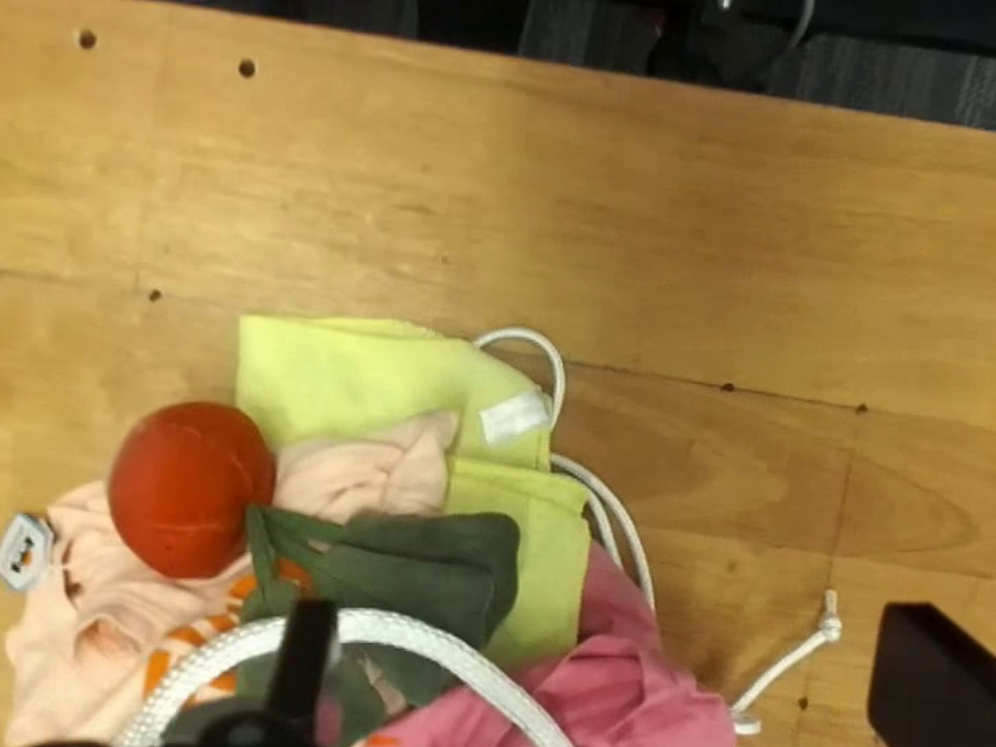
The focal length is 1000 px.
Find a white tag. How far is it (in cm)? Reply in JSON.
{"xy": [25, 548], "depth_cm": 50.1}
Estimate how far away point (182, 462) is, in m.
0.426
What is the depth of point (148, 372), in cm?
50.8
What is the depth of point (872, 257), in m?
0.500
